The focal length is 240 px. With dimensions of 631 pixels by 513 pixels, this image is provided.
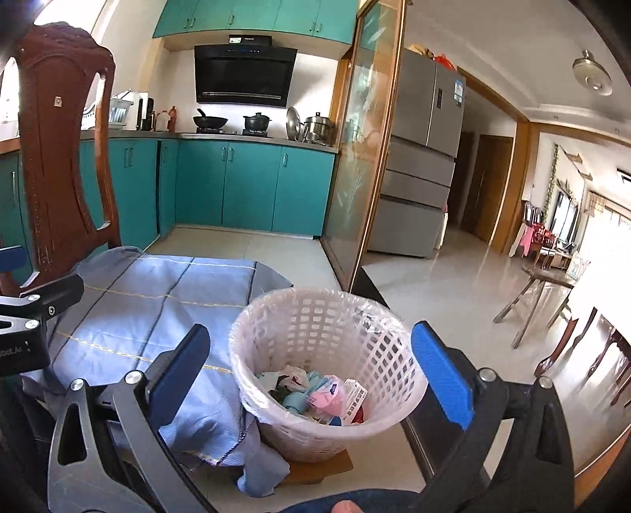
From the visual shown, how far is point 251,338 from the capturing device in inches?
12.73

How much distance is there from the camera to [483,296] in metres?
1.656

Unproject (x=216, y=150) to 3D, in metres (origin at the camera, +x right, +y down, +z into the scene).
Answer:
(-0.740, -0.808, 1.648)

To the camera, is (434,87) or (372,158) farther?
(434,87)

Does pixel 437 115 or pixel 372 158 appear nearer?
pixel 372 158

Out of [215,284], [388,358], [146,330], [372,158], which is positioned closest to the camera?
[146,330]

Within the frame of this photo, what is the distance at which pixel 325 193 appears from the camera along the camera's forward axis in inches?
76.11

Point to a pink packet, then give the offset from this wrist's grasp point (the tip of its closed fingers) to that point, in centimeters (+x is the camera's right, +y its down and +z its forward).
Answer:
[329, 399], offset (2.6, 18.5, 19.9)

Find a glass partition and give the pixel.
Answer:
[355, 178]

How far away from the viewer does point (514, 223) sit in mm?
3029

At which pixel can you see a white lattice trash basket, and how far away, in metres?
(394, 371), 0.354 metres

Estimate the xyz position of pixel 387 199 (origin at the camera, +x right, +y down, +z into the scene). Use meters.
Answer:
(0.603, -0.451, 1.868)

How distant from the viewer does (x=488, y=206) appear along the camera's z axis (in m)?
3.634

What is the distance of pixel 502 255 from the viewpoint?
3.074 metres

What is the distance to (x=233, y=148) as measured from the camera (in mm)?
1664

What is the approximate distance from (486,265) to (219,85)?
139.12 inches

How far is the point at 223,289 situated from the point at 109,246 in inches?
14.19

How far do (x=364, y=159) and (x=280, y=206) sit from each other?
87.0 centimetres

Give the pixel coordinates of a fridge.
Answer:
[418,158]

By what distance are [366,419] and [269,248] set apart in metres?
1.518

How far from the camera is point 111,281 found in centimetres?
40.1
